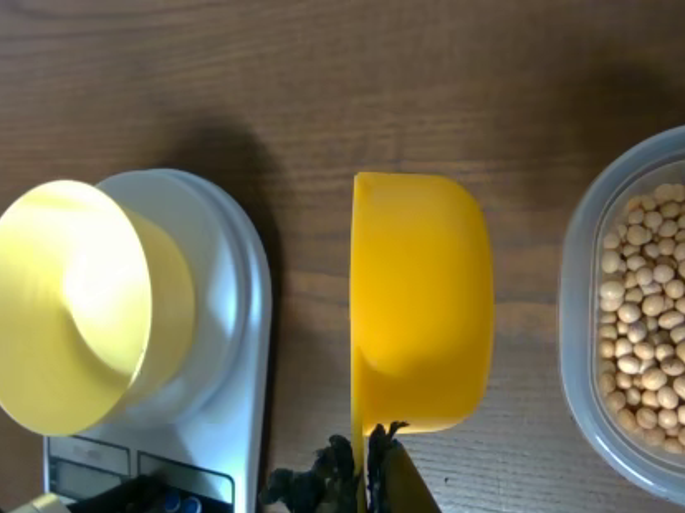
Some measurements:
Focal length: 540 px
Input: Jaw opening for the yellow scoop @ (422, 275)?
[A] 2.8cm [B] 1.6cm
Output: A
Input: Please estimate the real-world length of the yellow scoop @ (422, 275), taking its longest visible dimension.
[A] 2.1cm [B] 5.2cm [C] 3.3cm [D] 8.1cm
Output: B
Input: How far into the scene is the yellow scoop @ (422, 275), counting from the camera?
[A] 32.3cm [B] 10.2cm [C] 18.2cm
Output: B
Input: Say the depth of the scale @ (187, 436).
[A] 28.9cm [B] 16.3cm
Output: A
